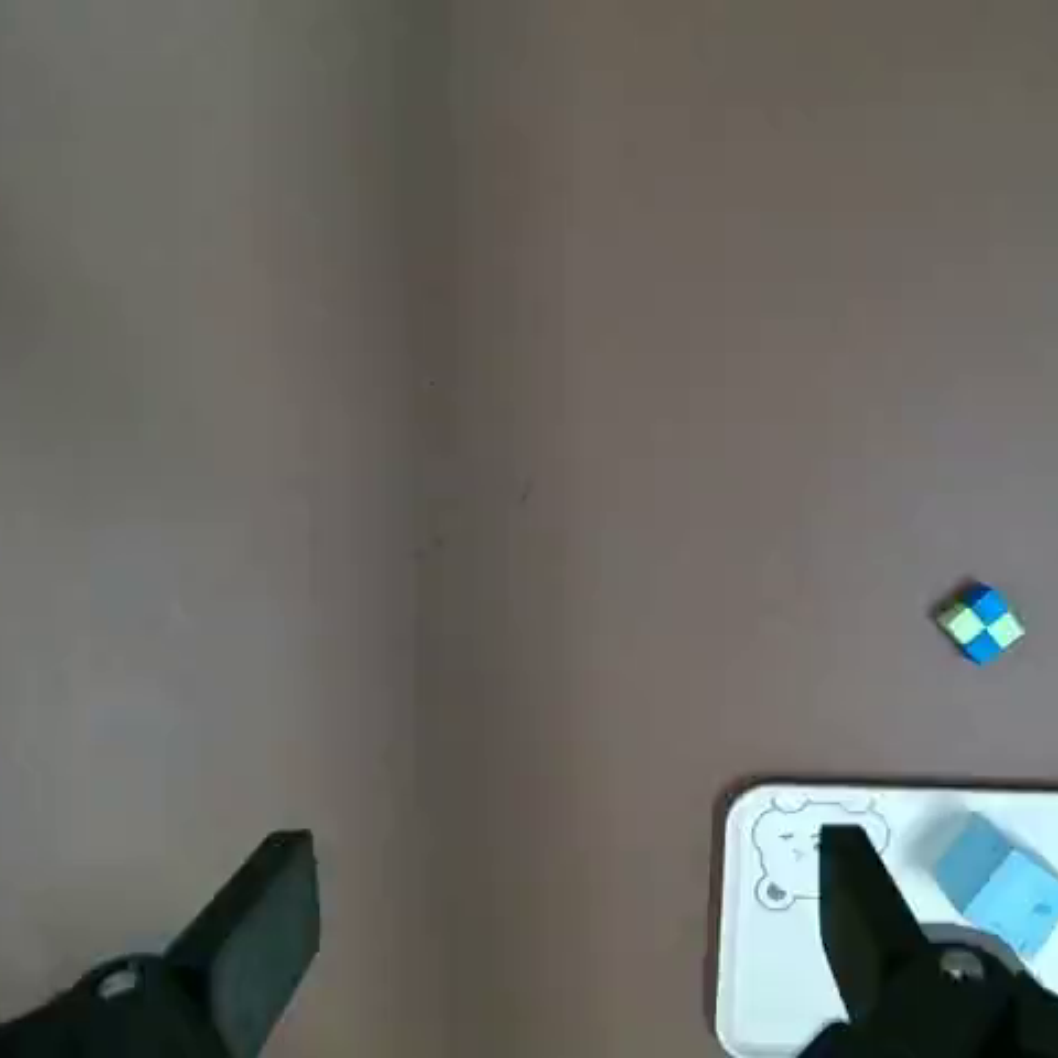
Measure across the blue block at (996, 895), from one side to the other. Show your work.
Physical size ~ 6.4 cm
Edges: (974, 926), (1028, 851)
Size in the image = sqrt((1028 - 974)**2 + (926 - 851)**2) = 92 px
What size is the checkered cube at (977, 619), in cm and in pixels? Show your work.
Physical size ~ 4.8 cm
Edges: (957, 596), (1004, 649)
Size in the image = sqrt((1004 - 957)**2 + (649 - 596)**2) = 71 px
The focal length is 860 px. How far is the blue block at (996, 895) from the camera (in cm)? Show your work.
Distance from the camera = focal length * physical size / size in the image = 860 * 6.4 / 92 = 59.8 cm
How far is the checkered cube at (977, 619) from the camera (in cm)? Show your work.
Distance from the camera = focal length * physical size / size in the image = 860 * 4.8 / 71 = 58.1 cm
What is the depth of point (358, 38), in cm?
57.4
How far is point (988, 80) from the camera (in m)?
0.576
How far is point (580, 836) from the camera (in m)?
0.632
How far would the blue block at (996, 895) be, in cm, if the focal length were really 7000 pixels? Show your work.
Distance from the camera = focal length * physical size / size in the image = 7000 * 6.4 / 92 = 487.0 cm
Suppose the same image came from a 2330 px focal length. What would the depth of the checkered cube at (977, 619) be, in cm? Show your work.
Distance from the camera = focal length * physical size / size in the image = 2330 * 4.8 / 71 = 157.5 cm
